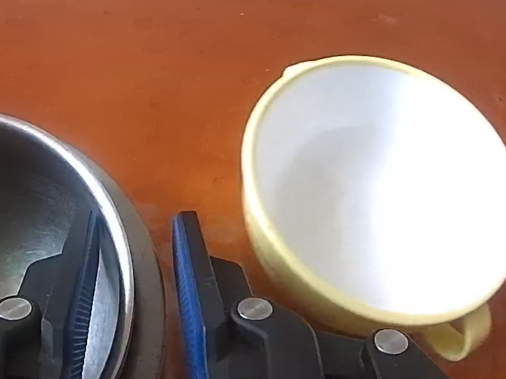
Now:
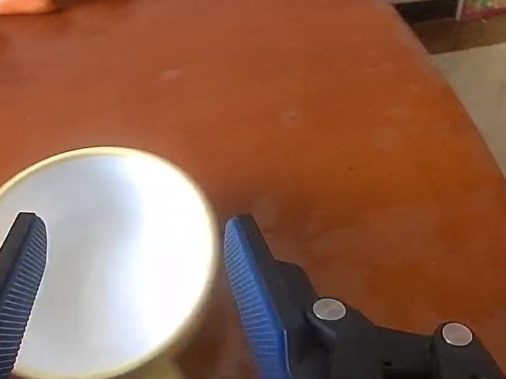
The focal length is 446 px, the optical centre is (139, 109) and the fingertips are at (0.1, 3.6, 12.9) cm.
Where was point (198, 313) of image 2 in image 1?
out of view
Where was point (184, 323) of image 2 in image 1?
[503, 282]
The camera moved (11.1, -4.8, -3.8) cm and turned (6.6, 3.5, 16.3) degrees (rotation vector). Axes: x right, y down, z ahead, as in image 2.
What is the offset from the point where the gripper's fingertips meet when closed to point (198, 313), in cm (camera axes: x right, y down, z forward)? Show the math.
Same point in image 1: out of view, so can't triangulate
Estimated depth ≈ 14.4 cm
Right of the camera ≈ 2.1 cm
Down from the camera ≈ 7.2 cm
From the fingertips = (right, down, depth) - fingertips = (2.1, 7.2, 14.4) - (0.1, 3.6, 12.9) = (2.0, 3.6, 1.5) cm
Between the fingers? no
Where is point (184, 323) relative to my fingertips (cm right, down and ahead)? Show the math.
Same point in image 1: (503, 282)
Lens distortion: too large to triangulate
Estimated depth ≈ 14.2 cm
Right of the camera ≈ 1.6 cm
Down from the camera ≈ 7.5 cm
From the fingertips = (right, down, depth) - fingertips = (1.6, 7.5, 14.2) - (0.1, 3.6, 12.9) = (1.5, 3.9, 1.3) cm
Between the fingers? no
